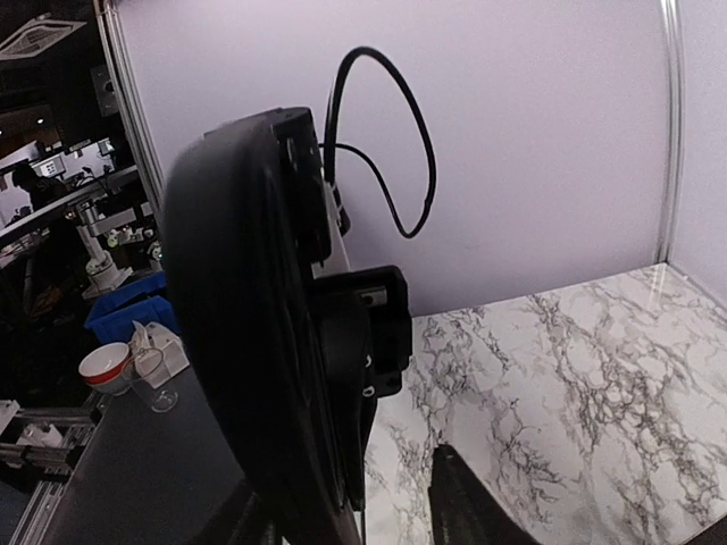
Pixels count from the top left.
**Question:** closest to cam between the point at [671, 90] and the point at [616, 405]?
**Answer:** the point at [616, 405]

**Question:** Who's farther from the camera here, the point at [550, 529] or the point at [111, 380]?
**Answer:** the point at [111, 380]

**Question:** What's the camera's distance to the point at [644, 470]?
**Answer:** 33.7 cm

